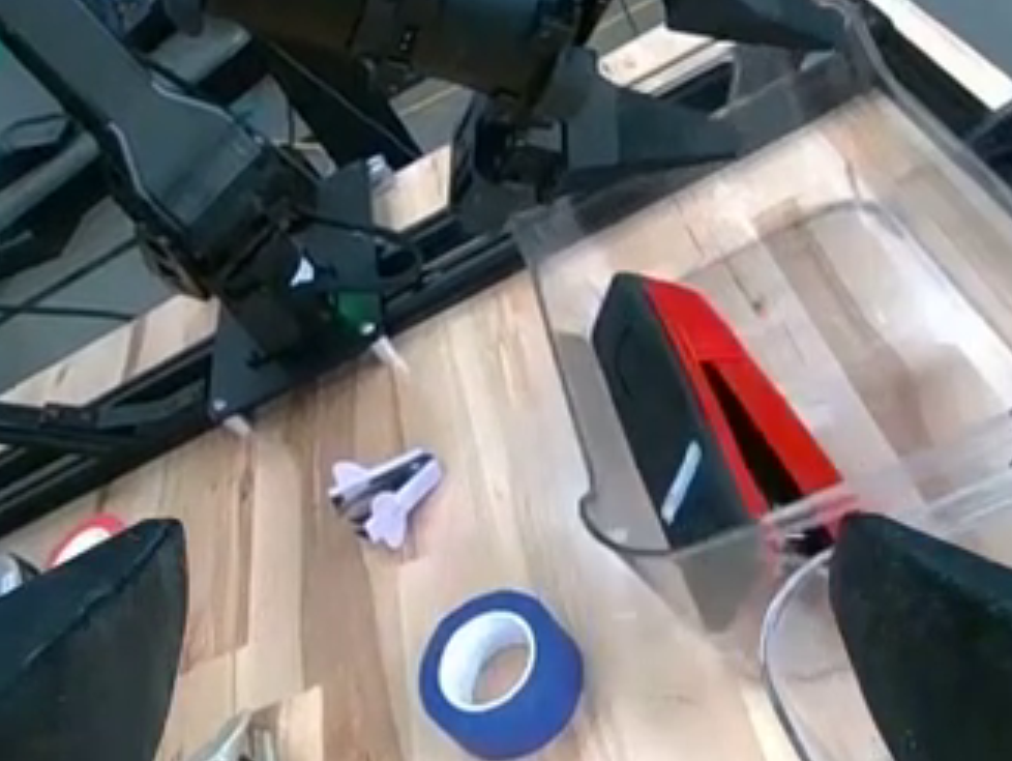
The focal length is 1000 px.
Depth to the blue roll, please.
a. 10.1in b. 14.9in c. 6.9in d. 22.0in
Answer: b
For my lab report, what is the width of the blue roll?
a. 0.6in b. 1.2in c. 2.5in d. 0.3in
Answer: c
